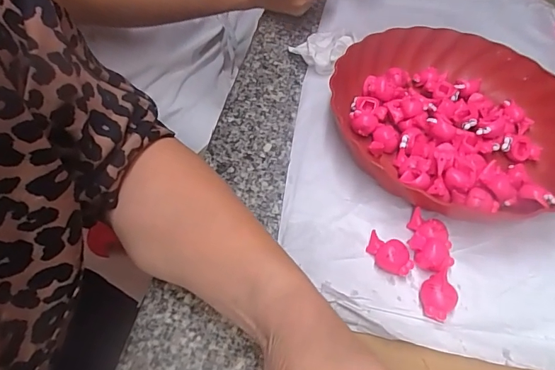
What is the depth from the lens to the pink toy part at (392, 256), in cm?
32.7
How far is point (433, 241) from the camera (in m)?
0.33
